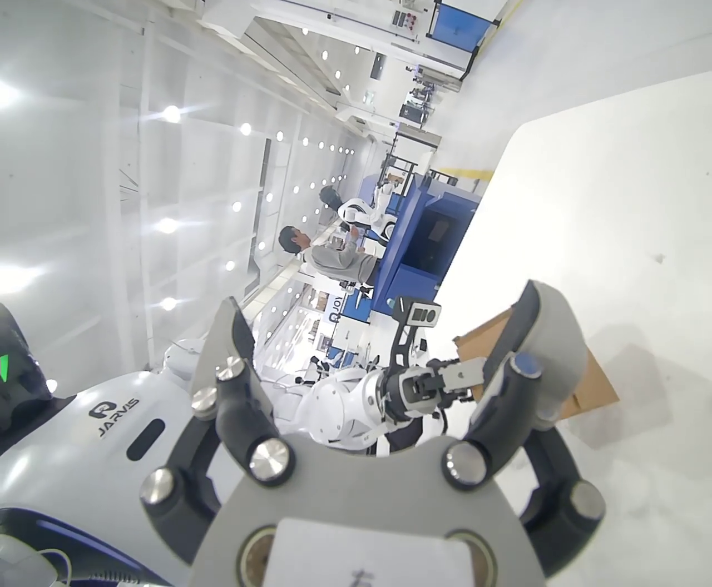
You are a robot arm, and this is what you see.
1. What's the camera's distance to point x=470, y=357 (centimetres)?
~27cm.
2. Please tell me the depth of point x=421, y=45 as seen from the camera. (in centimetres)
~436cm.
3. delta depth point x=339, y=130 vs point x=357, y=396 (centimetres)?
~585cm.
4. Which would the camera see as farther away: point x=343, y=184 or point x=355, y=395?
Point x=343, y=184.
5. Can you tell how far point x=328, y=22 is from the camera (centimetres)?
~401cm.
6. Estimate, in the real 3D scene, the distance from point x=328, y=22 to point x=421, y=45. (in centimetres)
~158cm.
